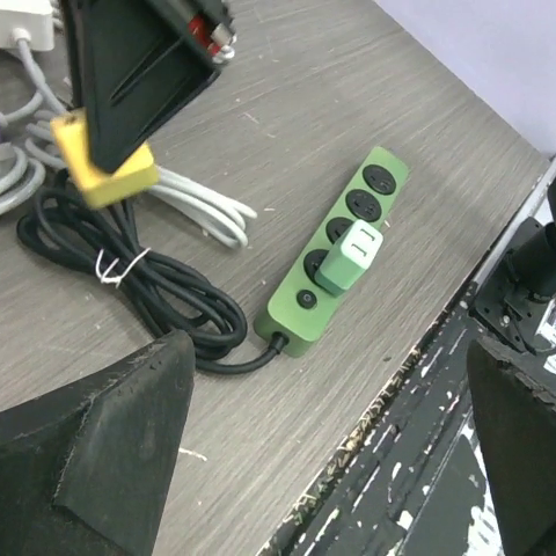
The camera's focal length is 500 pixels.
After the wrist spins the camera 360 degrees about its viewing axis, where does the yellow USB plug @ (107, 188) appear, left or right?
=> Left.
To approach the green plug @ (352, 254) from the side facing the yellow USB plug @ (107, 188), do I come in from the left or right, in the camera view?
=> Left.
